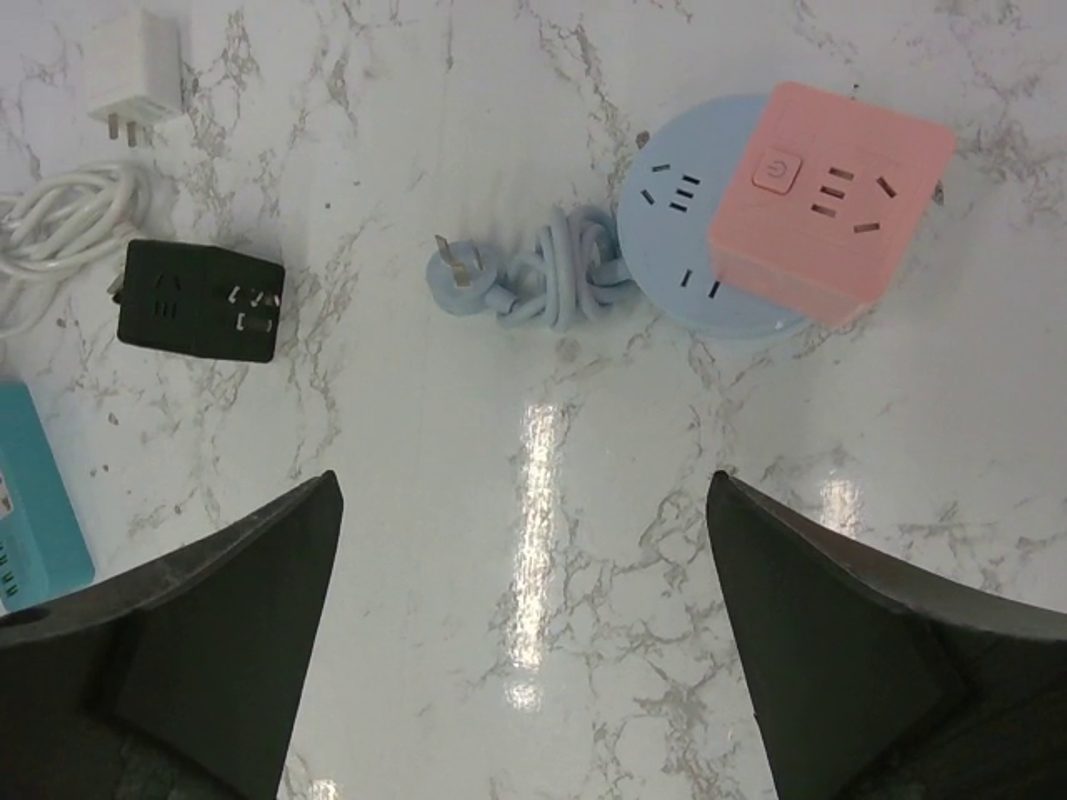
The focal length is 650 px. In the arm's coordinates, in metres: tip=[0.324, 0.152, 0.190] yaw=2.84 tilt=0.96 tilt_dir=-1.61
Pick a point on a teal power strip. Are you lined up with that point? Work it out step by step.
Teal power strip: pixel (45, 562)
Where the gripper would land, going straight down: (656, 460)
Error right in the image ≈ -0.393 m
Error up in the image ≈ -0.068 m
Image right, in the arm's axes = (cos(yaw), sin(yaw)) = (cos(2.84), sin(2.84)) = (-0.955, 0.297)
Image up, in the arm's axes = (-sin(yaw), cos(yaw)) = (-0.297, -0.955)
Move = error right × image right + error up × image up = -0.393 × (-0.955, 0.297) + (-0.068) × (-0.297, -0.955) = (0.396, -0.052) m
Goal = tip + move = (0.324, 0.152) + (0.396, -0.052) = (0.720, 0.100) m
Length of the move = √(0.396² + (-0.052)²) = 0.399 m
Lined up (within 0.02 m)? 0.399 ≥ 0.02, so no
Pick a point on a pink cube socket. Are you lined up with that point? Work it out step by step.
Pink cube socket: pixel (831, 187)
Where the gripper would land, going straight down: (656, 460)
Error right in the image ≈ 0.073 m
Error up in the image ≈ 0.091 m
Image right, in the arm's axes = (cos(yaw), sin(yaw)) = (cos(2.84), sin(2.84)) = (-0.955, 0.297)
Image up, in the arm's axes = (-sin(yaw), cos(yaw)) = (-0.297, -0.955)
Move = error right × image right + error up × image up = 0.073 × (-0.955, 0.297) + 0.091 × (-0.297, -0.955) = (-0.097, -0.065) m
Goal = tip + move = (0.324, 0.152) + (-0.097, -0.065) = (0.227, 0.087) m
Length of the move = √((-0.097)² + (-0.065)²) = 0.117 m
Lined up (within 0.02 m)? 0.117 ≥ 0.02, so no
